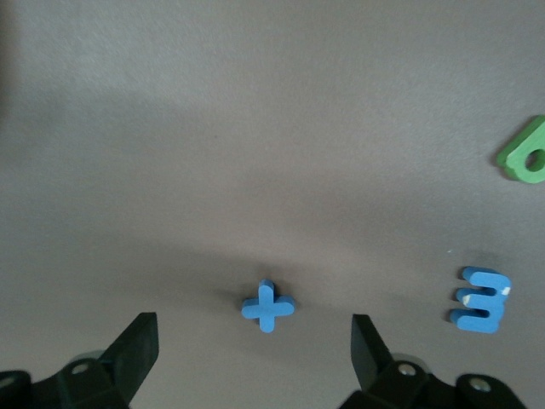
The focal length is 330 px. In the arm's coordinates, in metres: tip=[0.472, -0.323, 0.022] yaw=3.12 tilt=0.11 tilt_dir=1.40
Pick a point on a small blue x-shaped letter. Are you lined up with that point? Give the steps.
Small blue x-shaped letter: at (266, 307)
Going straight down, the gripper lands at: (257, 308)
Offset right in the picture ~ 0.006 m
Offset up in the picture ~ 0.001 m
Picture right, in the arm's axes = (cos(yaw), sin(yaw)) = (cos(3.12), sin(3.12)) = (-1.000, 0.022)
Picture up, in the arm's axes = (-sin(yaw), cos(yaw)) = (-0.022, -1.000)
Move = offset right * picture right + offset up * picture up = 0.006 * (-1.000, 0.022) + 0.001 * (-0.022, -1.000) = (-0.006, -0.001) m
New position = tip + move = (0.472, -0.323) + (-0.006, -0.001) = (0.466, -0.324) m
Distance to move = sqrt((-0.006)**2 + (-0.001)**2) = 0.006 m
Lined up (within 0.02 m)? 0.006 < 0.02, so yes
